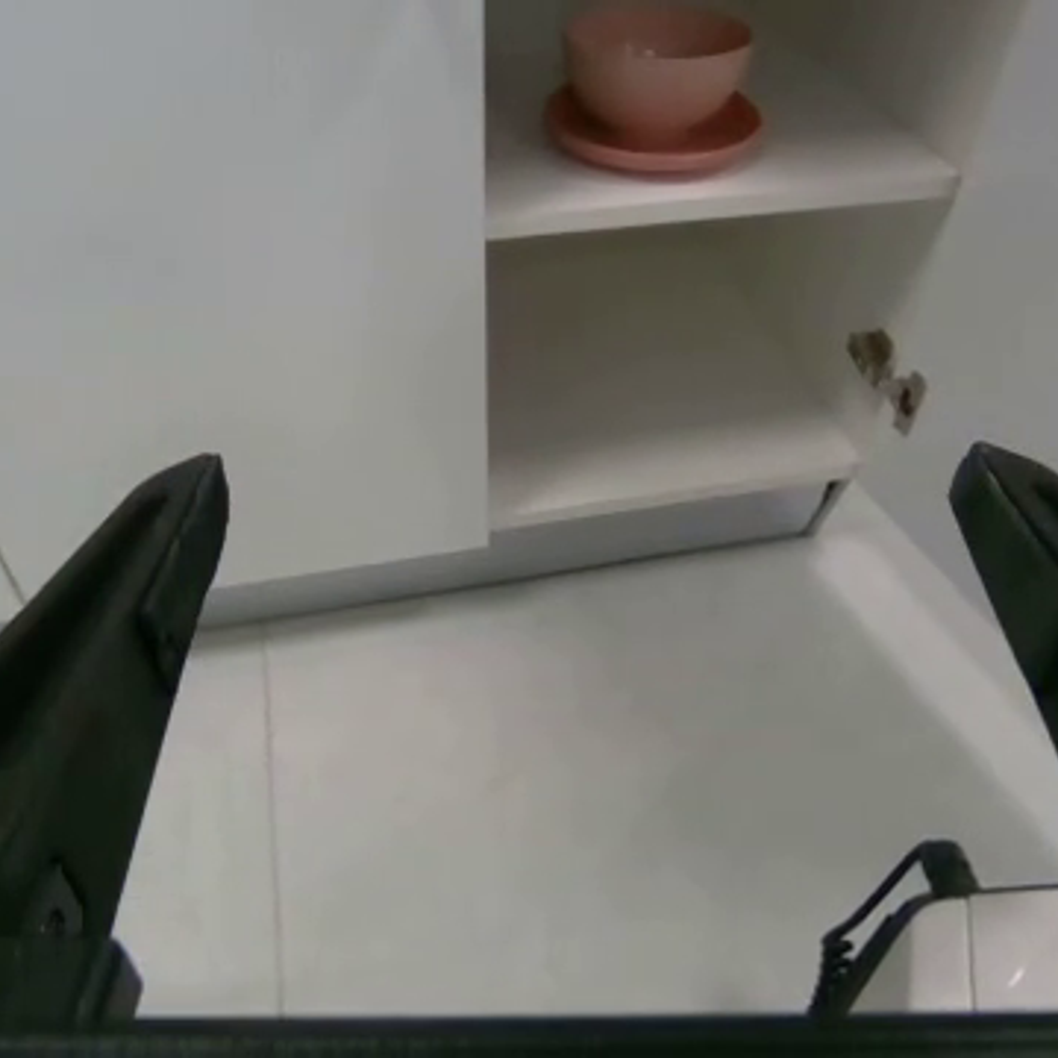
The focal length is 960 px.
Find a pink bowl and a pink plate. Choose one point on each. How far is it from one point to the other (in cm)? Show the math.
Pink bowl: pixel (633, 92), depth ≈ 64.2 cm
Pink plate: pixel (718, 142), depth ≈ 66.2 cm
Offset in the image plane ≈ 6.7 cm
Depth offset = 66.2 - 64.2 = 2.0 cm
Straight-line distance = √(offset in the image plane² + depth offset²) = √(6.7² + 2.0²) = 7.0 cm
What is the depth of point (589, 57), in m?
0.647
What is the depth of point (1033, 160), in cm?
60.8
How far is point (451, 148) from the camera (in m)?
0.563
